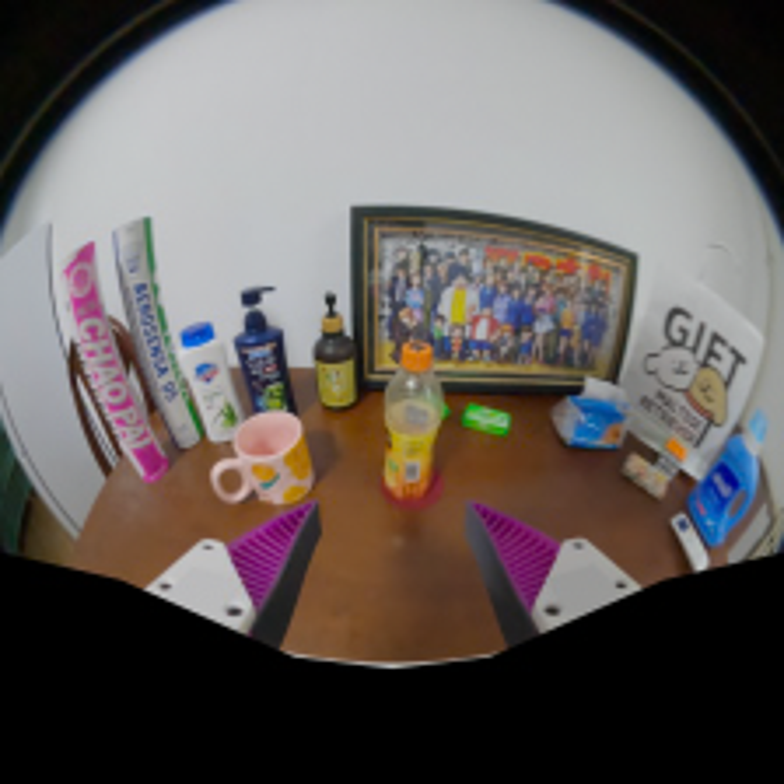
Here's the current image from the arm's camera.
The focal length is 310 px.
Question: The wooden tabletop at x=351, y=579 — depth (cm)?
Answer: 30 cm.

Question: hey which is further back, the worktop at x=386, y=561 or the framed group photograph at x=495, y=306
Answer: The framed group photograph.

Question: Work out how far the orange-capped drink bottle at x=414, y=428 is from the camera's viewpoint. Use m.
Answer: 0.32 m.

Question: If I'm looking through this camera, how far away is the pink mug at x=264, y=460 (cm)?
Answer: 33 cm.

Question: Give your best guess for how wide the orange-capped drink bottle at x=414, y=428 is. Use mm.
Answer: 56 mm.

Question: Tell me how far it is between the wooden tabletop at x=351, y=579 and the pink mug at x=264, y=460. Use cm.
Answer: 17 cm.

